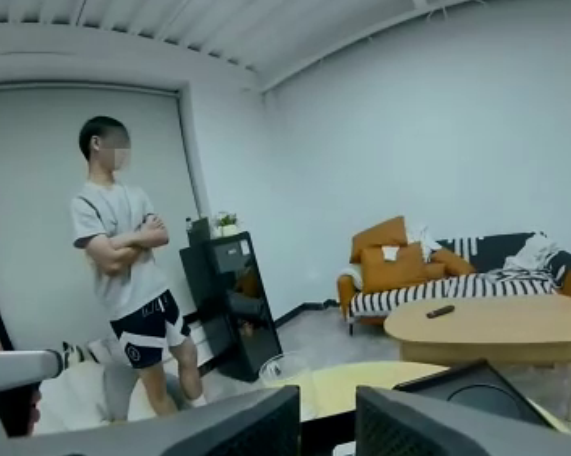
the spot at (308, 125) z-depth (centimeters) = 264.8
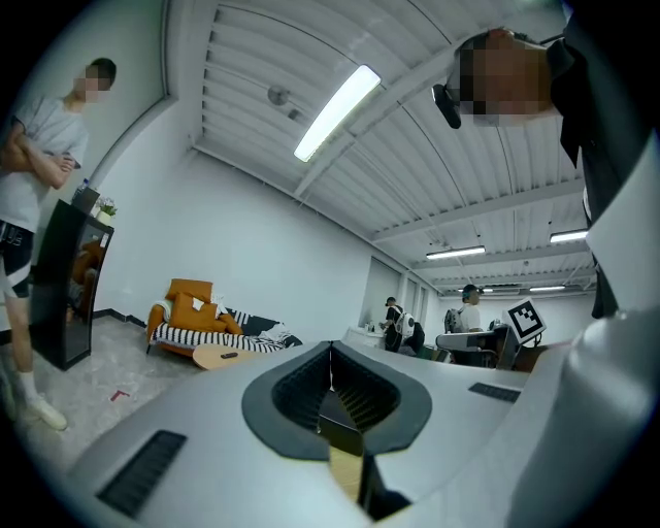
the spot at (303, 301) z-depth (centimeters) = 260.1
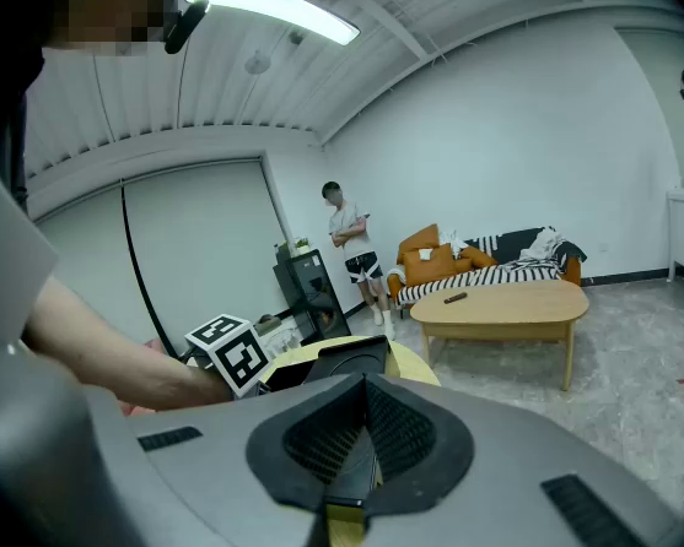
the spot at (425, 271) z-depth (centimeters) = 172.5
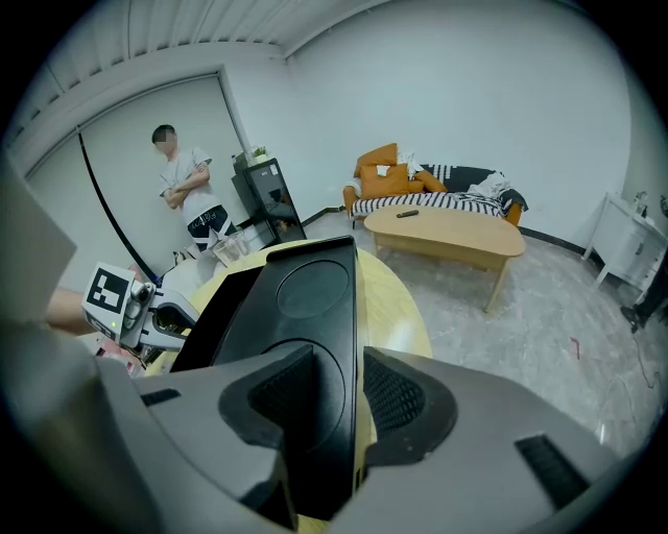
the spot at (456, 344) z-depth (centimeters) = 71.5
